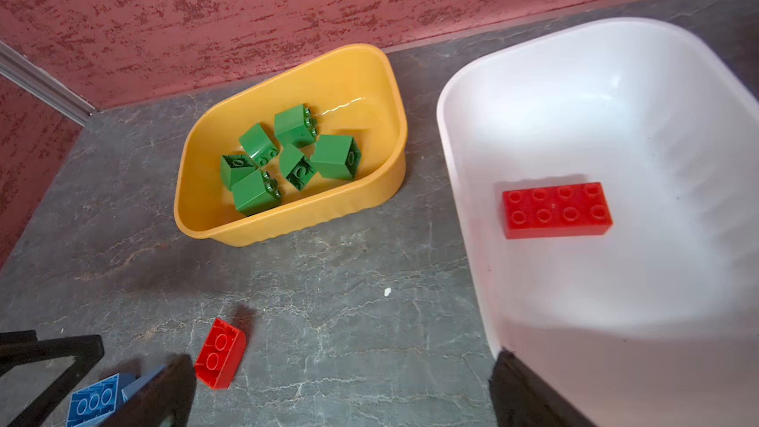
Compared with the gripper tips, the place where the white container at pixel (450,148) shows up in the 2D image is higher.
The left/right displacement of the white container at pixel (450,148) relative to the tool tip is 8cm to the right.
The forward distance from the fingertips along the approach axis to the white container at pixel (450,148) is 15cm.
